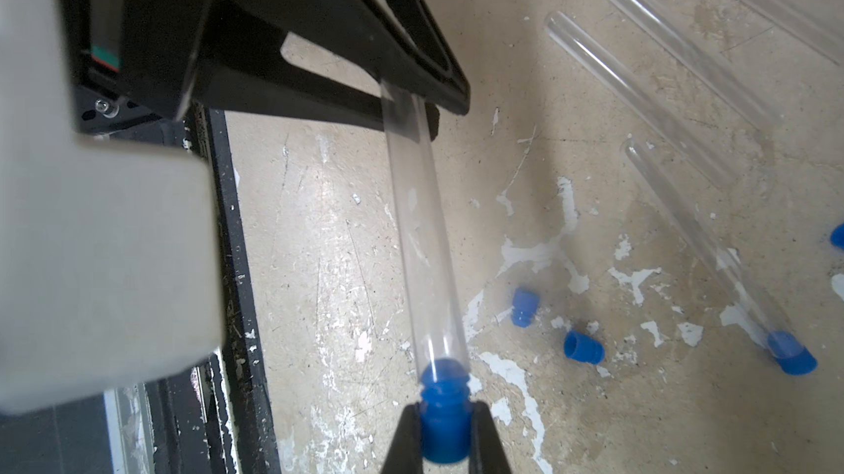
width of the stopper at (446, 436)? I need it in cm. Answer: roughly 1.3cm
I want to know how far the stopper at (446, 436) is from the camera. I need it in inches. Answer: Looks like 3.3in.
